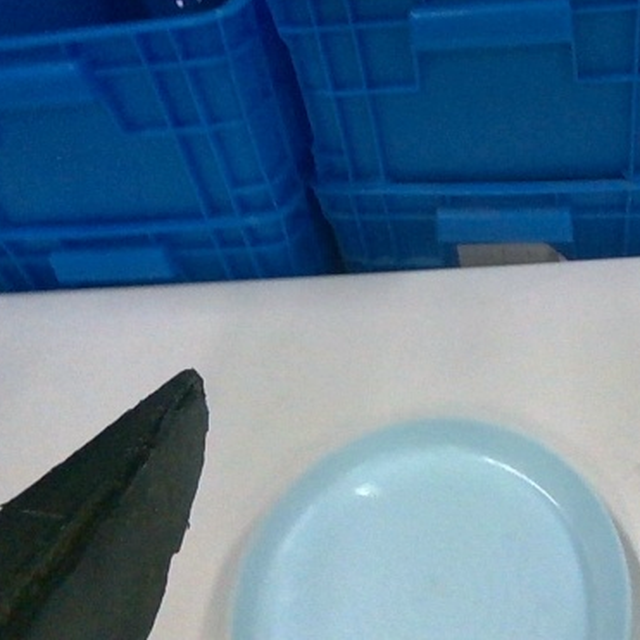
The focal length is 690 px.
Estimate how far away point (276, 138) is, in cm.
51.7
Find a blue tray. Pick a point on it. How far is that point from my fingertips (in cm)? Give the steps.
Where the fingertips would meet: at (487, 400), depth ≈ 10.1 cm
Blue tray: at (435, 545), depth ≈ 34.4 cm
Forward = object depth - fingertip depth = 34.4 - 10.1 = 24.3 cm
Right of the fingertips ≈ -0.4 cm
Down from the fingertips ≈ 12.8 cm
Total distance = √(forward² + right² + down²) = √(24.3² + (-0.4)² + 12.8²) = 27.5 cm
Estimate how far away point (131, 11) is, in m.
0.84
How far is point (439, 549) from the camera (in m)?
0.34
